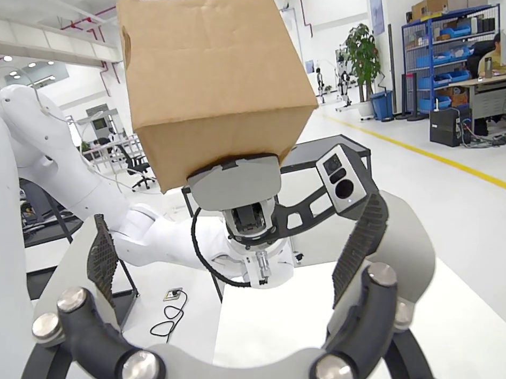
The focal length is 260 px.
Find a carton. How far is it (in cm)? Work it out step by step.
Location: (211, 65)
Opposite edges: (129, 97), (298, 55)
Size in the image = √((298 - 129)² + (97 - 55)²) = 174 px
Physical size ≈ 7.8 cm
Distance from the camera = focal length · physical size / size in the image = 260 · 7.8 / 174 = 11.7 cm
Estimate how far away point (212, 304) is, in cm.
184.6
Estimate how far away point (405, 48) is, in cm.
397.8
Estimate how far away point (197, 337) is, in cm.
158.9
